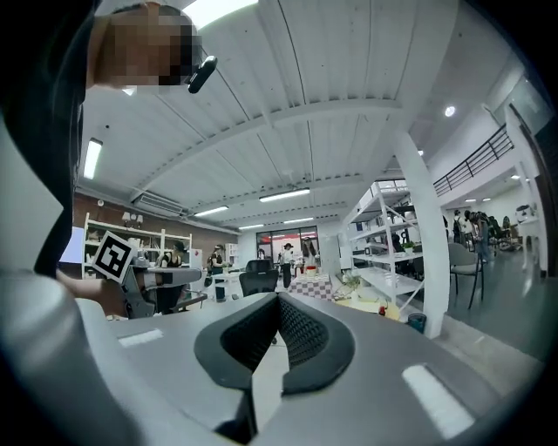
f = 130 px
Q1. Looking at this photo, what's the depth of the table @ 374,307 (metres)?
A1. 0.714

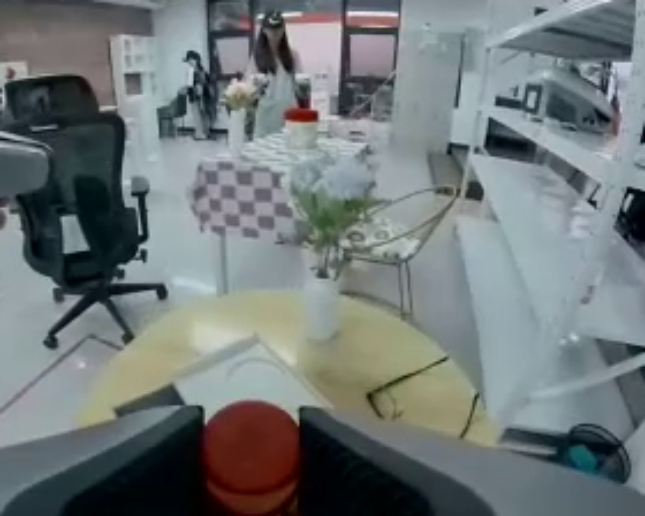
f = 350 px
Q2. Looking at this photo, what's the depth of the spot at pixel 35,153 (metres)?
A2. 0.143

